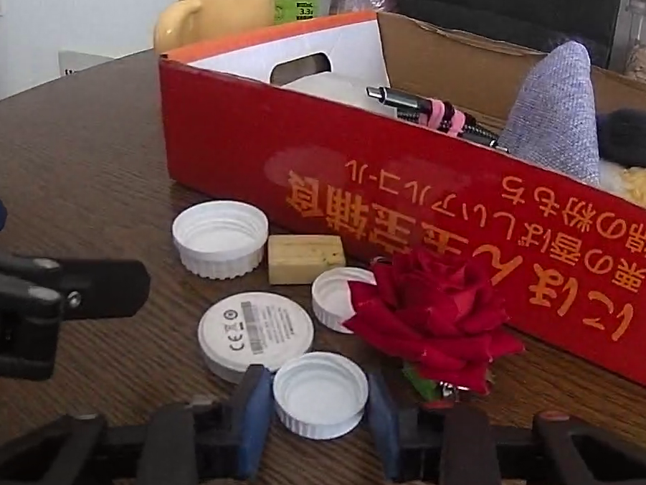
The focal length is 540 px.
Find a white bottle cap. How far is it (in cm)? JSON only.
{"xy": [244, 330], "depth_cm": 18.4}
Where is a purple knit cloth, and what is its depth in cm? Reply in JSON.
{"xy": [551, 125], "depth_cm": 21.9}
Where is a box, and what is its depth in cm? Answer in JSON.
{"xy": [627, 288], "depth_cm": 16.2}
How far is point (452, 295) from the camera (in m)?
0.17
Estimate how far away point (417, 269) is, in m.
0.18
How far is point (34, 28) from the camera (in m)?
1.21
